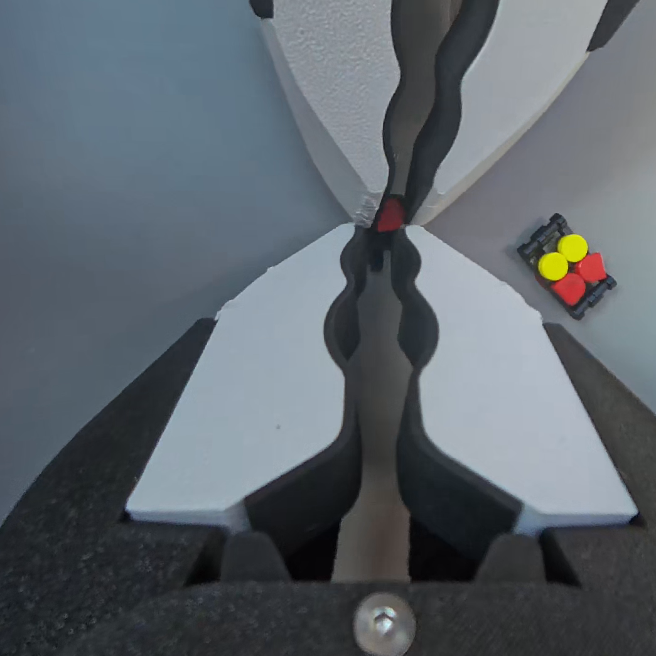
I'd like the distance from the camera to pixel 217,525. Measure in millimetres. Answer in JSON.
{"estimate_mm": 67}

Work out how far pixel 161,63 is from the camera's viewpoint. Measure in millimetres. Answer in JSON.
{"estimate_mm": 136}

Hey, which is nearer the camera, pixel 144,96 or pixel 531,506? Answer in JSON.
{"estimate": "pixel 531,506"}

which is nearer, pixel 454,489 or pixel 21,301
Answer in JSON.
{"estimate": "pixel 454,489"}

